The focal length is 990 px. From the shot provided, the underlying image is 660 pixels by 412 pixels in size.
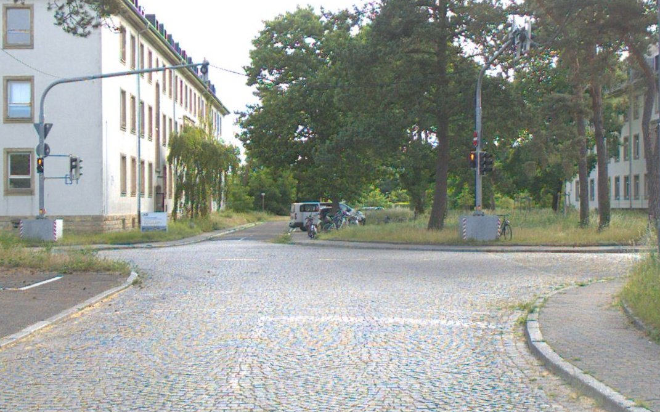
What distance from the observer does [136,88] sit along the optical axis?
58938 mm

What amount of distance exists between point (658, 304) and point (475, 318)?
3142 millimetres

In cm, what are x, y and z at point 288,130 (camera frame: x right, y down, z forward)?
(-239, -416, 5738)

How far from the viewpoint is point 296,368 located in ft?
31.1

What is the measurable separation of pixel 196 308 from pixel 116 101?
130 feet

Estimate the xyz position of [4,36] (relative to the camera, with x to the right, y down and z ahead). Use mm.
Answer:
(-16337, -8141, 49906)

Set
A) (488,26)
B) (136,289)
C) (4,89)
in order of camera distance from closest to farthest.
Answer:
(136,289)
(488,26)
(4,89)

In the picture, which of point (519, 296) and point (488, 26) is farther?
point (488, 26)

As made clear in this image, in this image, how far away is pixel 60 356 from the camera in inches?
424

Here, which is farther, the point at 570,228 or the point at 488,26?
the point at 570,228

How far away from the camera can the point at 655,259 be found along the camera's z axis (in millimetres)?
15576

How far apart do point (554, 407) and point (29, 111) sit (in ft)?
150

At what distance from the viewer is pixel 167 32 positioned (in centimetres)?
7547

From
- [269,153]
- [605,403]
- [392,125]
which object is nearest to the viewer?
[605,403]

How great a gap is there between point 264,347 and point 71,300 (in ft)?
23.0

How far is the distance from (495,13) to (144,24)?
87.8 ft

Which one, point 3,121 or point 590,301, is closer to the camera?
point 590,301

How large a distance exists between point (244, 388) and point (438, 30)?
3479 cm

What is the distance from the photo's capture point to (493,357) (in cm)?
1071

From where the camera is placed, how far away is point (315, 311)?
14.6 metres

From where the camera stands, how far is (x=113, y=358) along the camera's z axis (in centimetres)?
1031

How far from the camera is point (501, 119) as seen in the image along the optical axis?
1870 inches

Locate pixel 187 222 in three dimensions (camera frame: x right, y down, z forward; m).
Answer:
(-9.03, 0.97, 62.88)
